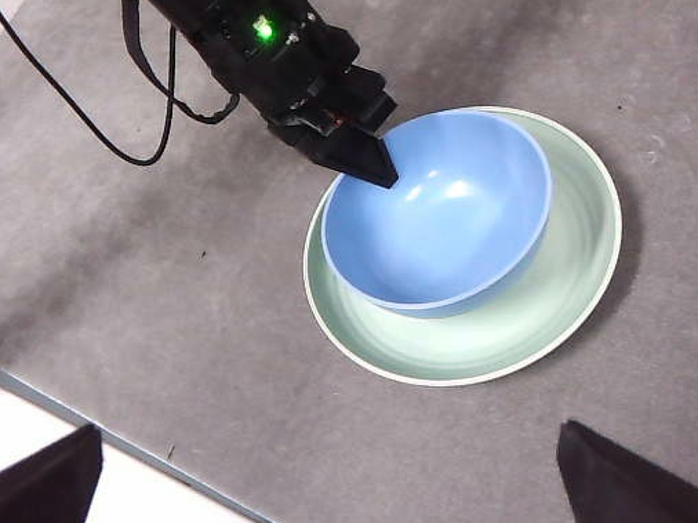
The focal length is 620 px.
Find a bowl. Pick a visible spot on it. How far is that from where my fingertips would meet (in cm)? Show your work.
Where the fingertips would meet: pixel (334, 442), depth ≈ 12.3 cm
Bowl: pixel (426, 247), depth ≈ 41.4 cm
Ahead = object depth - fingertip depth = 41.4 - 12.3 = 29.1 cm
Right of the fingertips ≈ 6.4 cm
Down from the fingertips ≈ -6.0 cm
Straight-line distance = √(ahead² + right² + down²) = √(29.1² + 6.4² + (-6.0)²) = 30.4 cm
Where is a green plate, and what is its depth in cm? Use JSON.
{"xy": [482, 344], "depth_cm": 37.8}
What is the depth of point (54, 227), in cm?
59.0
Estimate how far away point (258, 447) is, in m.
0.41
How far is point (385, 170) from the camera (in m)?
0.40
